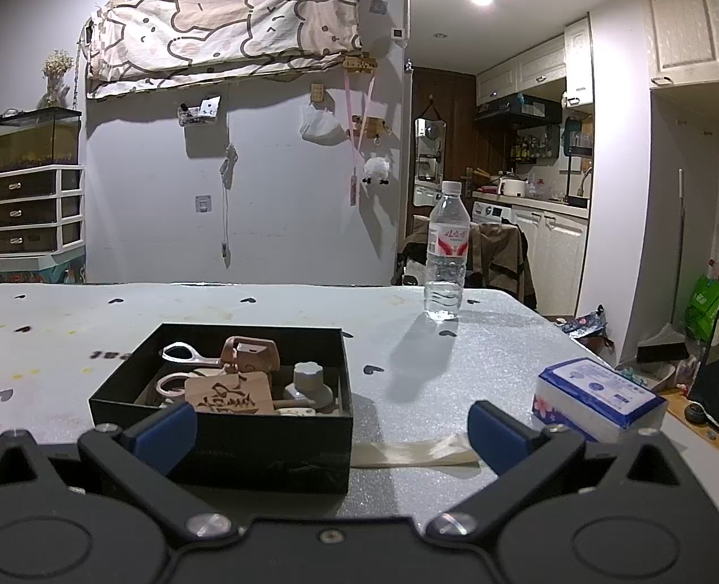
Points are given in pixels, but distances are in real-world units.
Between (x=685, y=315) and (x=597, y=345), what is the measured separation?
1.539 ft

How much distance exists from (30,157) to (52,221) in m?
0.243

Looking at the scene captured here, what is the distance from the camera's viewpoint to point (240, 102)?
4.038ft

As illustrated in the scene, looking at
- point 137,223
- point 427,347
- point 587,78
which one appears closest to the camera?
point 427,347

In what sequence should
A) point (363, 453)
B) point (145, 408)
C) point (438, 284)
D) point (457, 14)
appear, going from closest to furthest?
point (145, 408) → point (363, 453) → point (438, 284) → point (457, 14)

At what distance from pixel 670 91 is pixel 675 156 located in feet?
0.975

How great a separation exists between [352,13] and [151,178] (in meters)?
0.860

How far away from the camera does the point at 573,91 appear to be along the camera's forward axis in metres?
1.858

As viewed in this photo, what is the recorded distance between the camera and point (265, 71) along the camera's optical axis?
1178 millimetres

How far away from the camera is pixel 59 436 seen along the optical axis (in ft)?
0.978

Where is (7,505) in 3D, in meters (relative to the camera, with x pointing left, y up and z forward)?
(0.056, -0.034, 0.043)

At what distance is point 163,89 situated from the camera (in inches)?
45.47

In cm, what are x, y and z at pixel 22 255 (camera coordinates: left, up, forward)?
(105.1, 12.2, 100.5)

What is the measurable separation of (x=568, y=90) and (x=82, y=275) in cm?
247.1

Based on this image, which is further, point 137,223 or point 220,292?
point 137,223

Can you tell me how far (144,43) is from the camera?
109.5 cm

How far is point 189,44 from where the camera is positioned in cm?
112.0

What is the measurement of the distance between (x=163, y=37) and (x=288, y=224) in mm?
796

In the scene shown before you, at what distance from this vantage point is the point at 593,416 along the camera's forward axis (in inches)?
12.57

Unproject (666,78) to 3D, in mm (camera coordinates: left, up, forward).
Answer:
(-1210, 829, 1154)

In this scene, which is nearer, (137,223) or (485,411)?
(485,411)

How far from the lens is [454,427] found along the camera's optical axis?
38.0 cm

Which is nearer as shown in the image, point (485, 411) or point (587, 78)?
point (485, 411)
